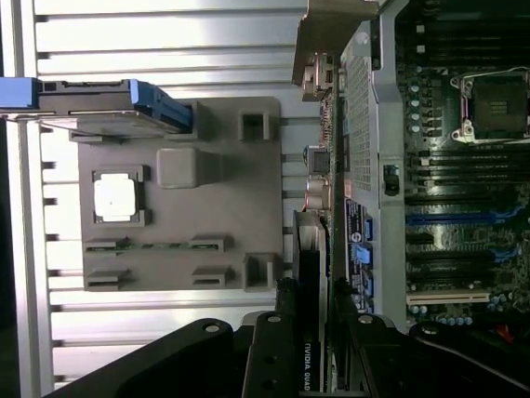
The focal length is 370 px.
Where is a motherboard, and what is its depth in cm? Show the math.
Location: (496, 95)
Edge pixels: (495, 21), (495, 315)
Size in pixels = 315 − 21 = 294 px
Real size ≈ 31.0 cm
Depth = focal length × real size / size in pixels = 370 × 31.0 / 294 = 39.0 cm
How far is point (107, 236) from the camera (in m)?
0.39
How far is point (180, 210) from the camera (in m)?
0.40
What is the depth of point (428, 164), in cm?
37.3
